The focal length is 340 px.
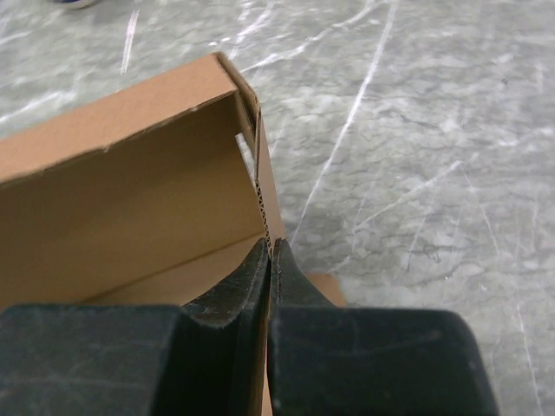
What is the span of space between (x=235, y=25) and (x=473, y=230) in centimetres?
23.9

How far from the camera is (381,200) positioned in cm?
23.4

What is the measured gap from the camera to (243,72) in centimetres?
26.4

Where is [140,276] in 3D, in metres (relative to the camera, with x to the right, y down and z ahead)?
(-0.091, 0.044, 0.216)

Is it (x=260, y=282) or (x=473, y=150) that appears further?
(x=473, y=150)

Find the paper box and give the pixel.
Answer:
(112, 198)

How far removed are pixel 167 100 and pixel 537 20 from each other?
1.026 feet

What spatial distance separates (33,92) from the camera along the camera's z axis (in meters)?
0.263

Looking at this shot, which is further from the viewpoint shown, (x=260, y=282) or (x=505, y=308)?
(x=505, y=308)

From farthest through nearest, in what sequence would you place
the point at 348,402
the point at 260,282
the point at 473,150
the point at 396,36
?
the point at 396,36
the point at 473,150
the point at 260,282
the point at 348,402

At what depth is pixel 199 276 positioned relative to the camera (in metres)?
0.219

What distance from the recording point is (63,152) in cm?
11.6

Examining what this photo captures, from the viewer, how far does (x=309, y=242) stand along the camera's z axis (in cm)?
22.6

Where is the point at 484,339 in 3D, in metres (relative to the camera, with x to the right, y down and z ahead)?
(0.123, 0.082, 0.208)

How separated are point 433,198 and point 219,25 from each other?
0.215m

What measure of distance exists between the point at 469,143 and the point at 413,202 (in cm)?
6.4

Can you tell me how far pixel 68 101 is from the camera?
0.260 m

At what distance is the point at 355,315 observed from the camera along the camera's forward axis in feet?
0.108
